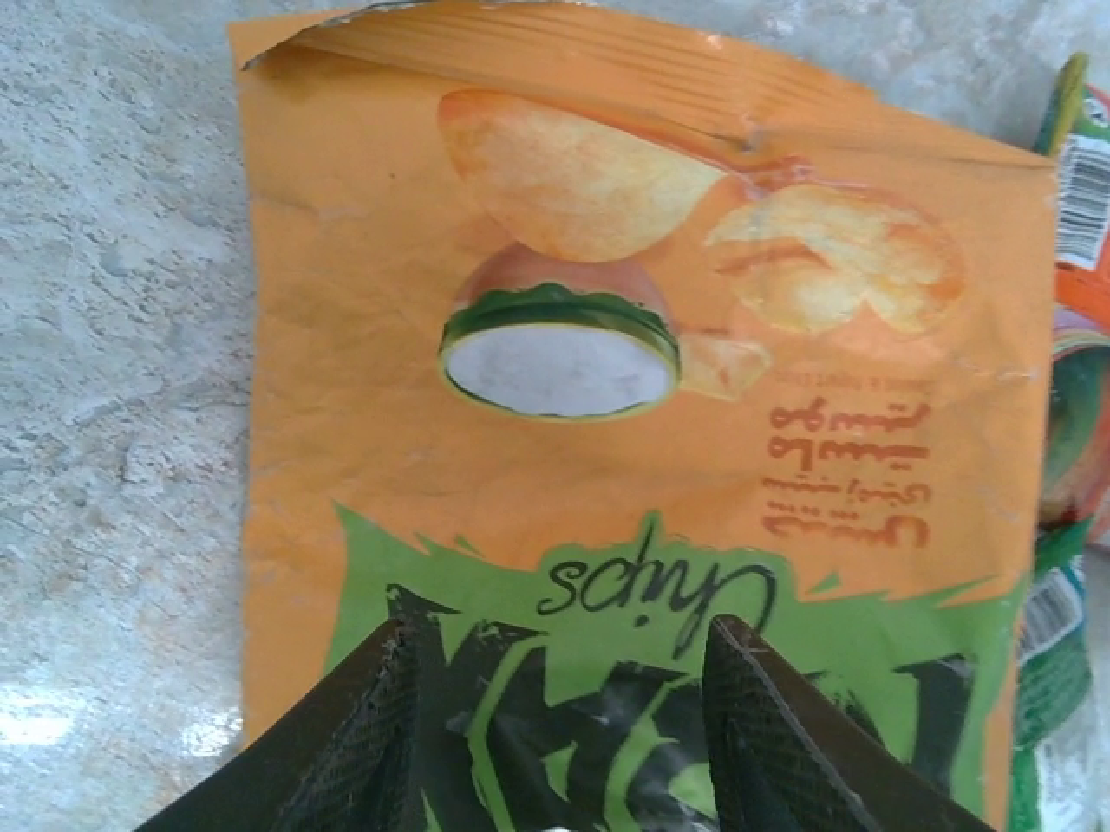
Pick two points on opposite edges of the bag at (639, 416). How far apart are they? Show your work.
True size: about 14.0 cm
Endpoints: (252, 416), (1043, 416)
Size in the image = 1043 - 252 = 791 px
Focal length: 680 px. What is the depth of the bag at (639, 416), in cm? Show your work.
Depth = focal length * true size / size in the image = 680 * 14.0 / 791 = 12.0 cm
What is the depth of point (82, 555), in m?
0.125
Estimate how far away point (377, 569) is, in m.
0.125
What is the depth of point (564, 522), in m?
0.120
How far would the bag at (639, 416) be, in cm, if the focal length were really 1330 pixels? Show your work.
Depth = focal length * true size / size in the image = 1330 * 14.0 / 791 = 23.5 cm
